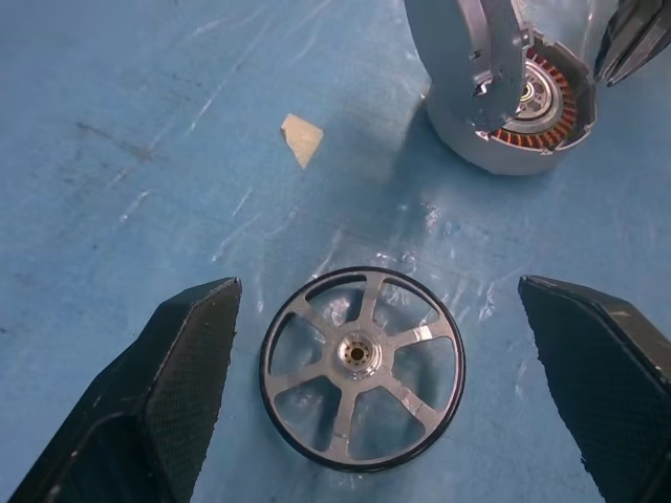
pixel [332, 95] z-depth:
25.2 cm
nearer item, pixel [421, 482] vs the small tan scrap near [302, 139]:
pixel [421, 482]
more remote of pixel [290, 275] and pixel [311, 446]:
pixel [290, 275]
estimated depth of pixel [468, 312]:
20.8 cm
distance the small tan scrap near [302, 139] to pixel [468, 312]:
13.2 cm
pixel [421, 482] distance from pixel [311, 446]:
5.2 cm
